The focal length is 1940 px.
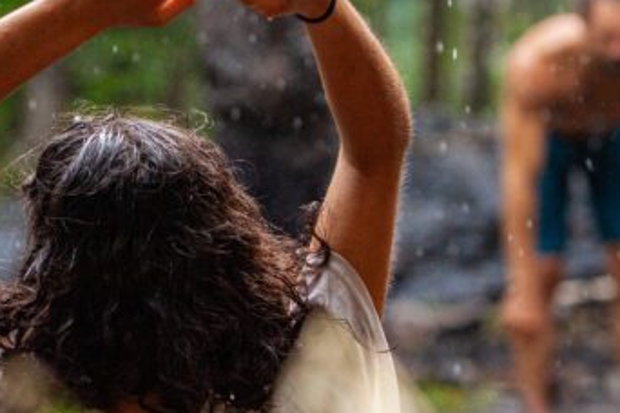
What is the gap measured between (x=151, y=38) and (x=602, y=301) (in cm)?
598

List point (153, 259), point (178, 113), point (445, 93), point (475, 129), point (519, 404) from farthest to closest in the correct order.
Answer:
point (445, 93), point (475, 129), point (519, 404), point (178, 113), point (153, 259)

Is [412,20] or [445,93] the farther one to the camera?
[412,20]

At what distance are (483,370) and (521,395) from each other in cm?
49

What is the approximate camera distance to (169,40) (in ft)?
47.5

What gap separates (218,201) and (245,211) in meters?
0.04

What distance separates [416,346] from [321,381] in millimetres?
6640

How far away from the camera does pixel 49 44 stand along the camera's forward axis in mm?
1630

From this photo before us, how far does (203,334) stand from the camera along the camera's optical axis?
1.61 meters

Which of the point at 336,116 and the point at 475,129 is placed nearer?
the point at 336,116

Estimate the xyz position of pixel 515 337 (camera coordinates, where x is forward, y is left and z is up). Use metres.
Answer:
(6.22, -0.65, -0.42)

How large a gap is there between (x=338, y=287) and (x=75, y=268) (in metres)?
0.27

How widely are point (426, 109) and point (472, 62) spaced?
7959mm

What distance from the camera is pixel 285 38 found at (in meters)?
5.95

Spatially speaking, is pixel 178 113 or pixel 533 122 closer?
pixel 178 113

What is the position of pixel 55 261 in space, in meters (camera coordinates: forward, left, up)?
(1.62, 0.21, -0.05)

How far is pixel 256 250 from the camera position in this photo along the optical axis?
1.66 meters

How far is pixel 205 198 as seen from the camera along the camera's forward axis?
1.63 metres

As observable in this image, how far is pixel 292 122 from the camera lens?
586 centimetres

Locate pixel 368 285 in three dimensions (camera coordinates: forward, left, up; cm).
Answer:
(178, -5, -7)

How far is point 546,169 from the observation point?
6332mm

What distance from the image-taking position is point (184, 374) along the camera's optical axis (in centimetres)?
160

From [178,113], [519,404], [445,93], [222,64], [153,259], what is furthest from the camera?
[445,93]
